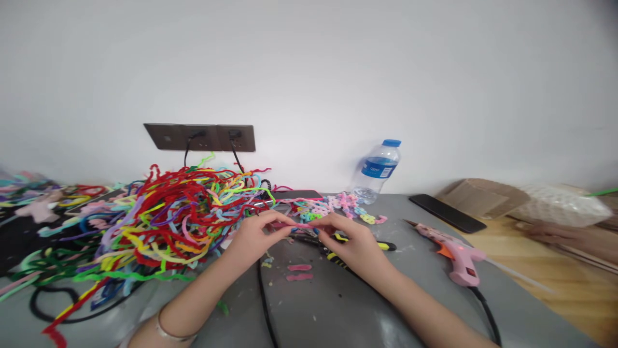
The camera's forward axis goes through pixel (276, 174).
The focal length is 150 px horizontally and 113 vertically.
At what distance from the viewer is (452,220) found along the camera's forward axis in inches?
15.32

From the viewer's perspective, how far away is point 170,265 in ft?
0.880

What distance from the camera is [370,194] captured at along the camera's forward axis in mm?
443

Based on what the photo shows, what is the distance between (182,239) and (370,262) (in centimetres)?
29.6

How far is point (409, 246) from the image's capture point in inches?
11.81

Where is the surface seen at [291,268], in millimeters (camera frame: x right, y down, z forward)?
(26, 216, 261)

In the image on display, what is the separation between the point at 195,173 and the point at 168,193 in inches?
3.13

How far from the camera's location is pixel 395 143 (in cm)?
31.9

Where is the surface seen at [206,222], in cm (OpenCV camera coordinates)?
(-14.0, 12.6, 30.3)

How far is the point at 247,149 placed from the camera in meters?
0.373

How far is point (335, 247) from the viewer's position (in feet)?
0.721

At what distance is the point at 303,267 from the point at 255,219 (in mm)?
148

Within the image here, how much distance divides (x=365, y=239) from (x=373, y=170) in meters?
0.218

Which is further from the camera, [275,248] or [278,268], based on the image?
[275,248]

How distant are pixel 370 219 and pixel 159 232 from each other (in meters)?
0.423

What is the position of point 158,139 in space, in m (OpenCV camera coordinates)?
(-0.292, -0.116, 0.372)

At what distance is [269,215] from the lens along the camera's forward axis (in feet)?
0.791

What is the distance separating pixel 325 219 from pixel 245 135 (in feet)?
0.954

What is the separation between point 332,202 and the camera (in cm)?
39.5
